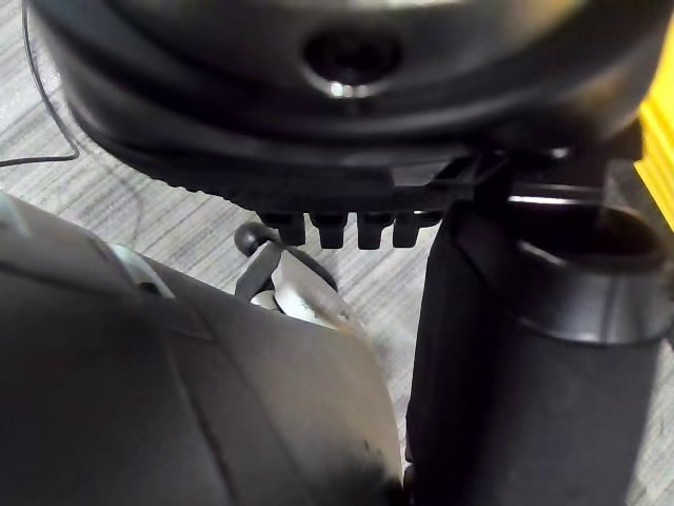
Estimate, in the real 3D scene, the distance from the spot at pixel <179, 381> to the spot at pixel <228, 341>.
Estimated: 2.3 centimeters.

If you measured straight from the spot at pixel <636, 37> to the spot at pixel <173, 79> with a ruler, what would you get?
roughly 5.6 centimeters

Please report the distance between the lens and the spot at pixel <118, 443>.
The spot at pixel <118, 443> sits about 4.9 centimeters away.

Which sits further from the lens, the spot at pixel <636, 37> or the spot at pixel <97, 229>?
The spot at pixel <97, 229>, I'd say.

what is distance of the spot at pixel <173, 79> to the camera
That's 4.1 centimeters.

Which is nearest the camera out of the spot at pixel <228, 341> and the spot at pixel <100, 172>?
That would be the spot at pixel <228, 341>.

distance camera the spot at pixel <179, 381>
It's roughly 6.6 centimeters from the lens.

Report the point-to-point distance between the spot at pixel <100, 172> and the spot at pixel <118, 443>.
About 61.3 centimeters apart.

